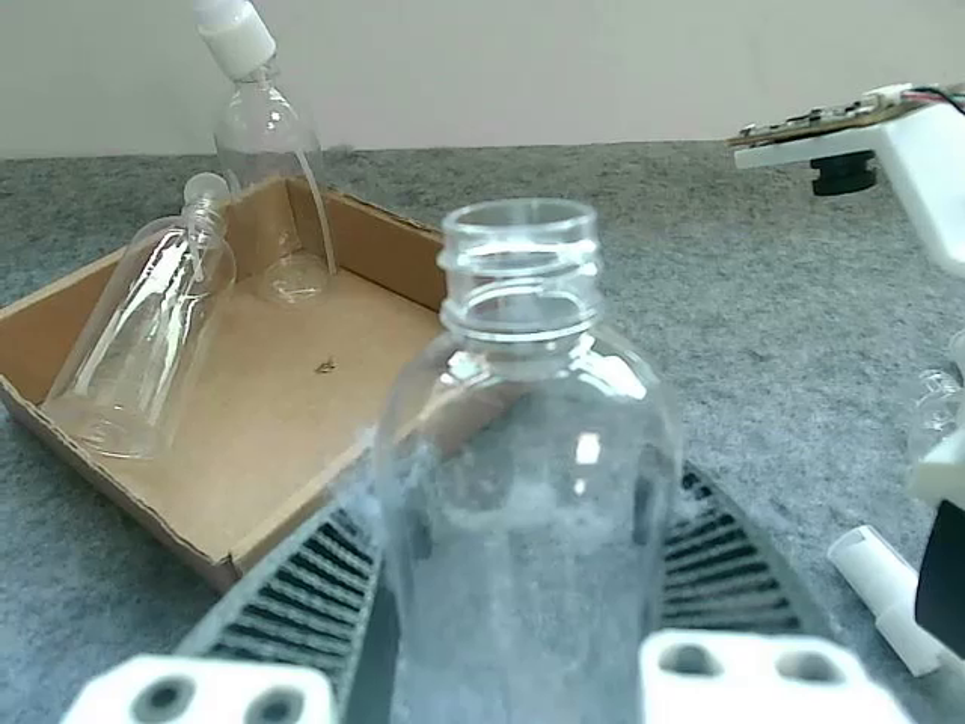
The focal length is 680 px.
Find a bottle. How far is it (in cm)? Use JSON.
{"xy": [266, 142], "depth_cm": 25.6}
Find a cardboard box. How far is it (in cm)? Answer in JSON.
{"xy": [273, 426], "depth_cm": 26.3}
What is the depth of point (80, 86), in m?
0.40
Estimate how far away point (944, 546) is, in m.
0.14
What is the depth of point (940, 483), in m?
0.13
